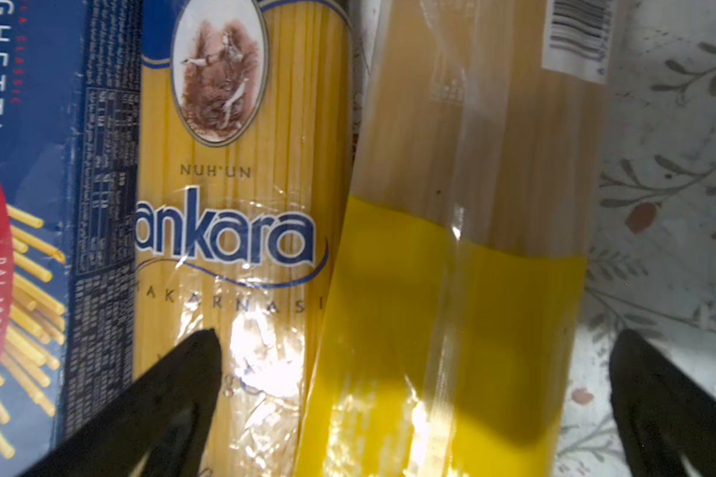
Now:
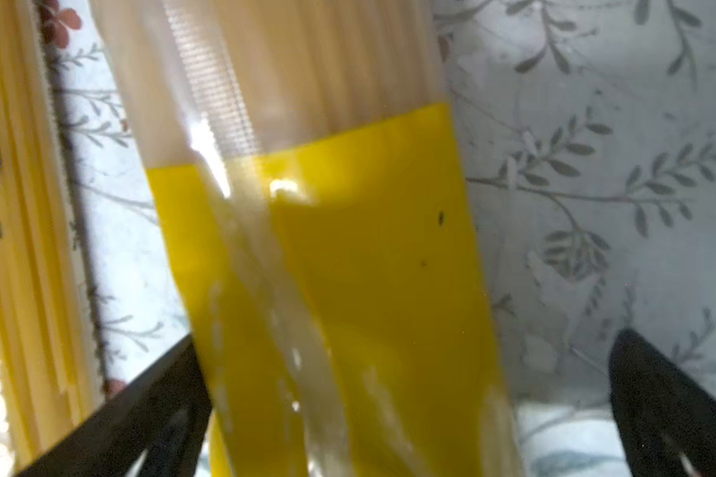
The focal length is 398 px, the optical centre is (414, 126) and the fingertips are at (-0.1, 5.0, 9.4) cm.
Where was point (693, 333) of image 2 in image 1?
out of view
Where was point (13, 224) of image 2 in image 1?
[326, 299]
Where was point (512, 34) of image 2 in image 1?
[710, 209]
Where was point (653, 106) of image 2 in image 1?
out of view
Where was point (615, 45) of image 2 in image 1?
out of view
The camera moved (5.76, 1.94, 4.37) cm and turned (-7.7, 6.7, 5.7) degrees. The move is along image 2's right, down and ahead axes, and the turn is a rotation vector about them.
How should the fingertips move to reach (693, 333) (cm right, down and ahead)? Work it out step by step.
Match in image 1: out of view, so can't triangulate
Depth by eye ≈ 10.1 cm
Right of the camera ≈ 7.1 cm
Down from the camera ≈ 5.0 cm
From the fingertips = (right, down, depth) - fingertips = (7.1, 5.0, 10.1) - (-0.1, 5.0, 9.4) = (7.2, 0.0, 0.7) cm
Is that point where the fingertips would close? no
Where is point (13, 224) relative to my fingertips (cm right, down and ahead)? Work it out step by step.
Match in image 1: (326, 299)
Lens distortion: small
Without the rotation = (326, 299) rotated by (7.7, -6.7, -5.7) degrees = (296, 253)
Disparity in x = 296 - 13 = 283 px
Pixels from centre = 296 - 414 = -118 px
Depth = (focal length × move right - pixels from centre × move ahead) / disparity = (398 × 5.76 - (-118) × 4.37) / 283 = (2292.48 - (-515.66)) / 283 = 2808.14 / 283 = 9.9 cm
Right of the camera ≈ -10.1 cm
Down from the camera ≈ 2.3 cm
From the fingertips = (right, down, depth) - fingertips = (-10.1, 2.3, 9.9) - (-0.1, 5.0, 9.4) = (-10.0, -2.7, 0.5) cm
Is that point where the fingertips would close? no
